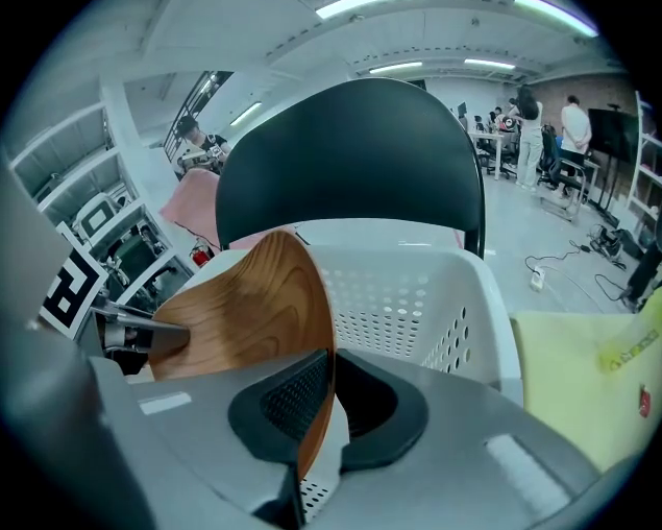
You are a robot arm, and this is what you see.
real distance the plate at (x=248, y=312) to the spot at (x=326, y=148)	211 mm
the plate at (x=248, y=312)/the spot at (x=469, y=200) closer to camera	The spot at (x=469, y=200)
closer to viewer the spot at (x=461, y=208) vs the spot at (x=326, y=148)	The spot at (x=461, y=208)
